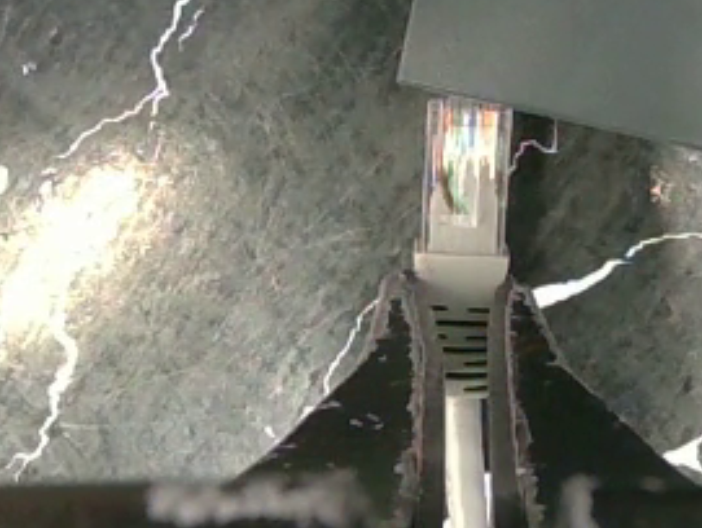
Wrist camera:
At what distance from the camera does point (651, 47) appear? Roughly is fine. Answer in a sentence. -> The depth is 12 cm.
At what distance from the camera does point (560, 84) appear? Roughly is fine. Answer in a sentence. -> The depth is 13 cm.
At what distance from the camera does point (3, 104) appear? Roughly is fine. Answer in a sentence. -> The depth is 17 cm.
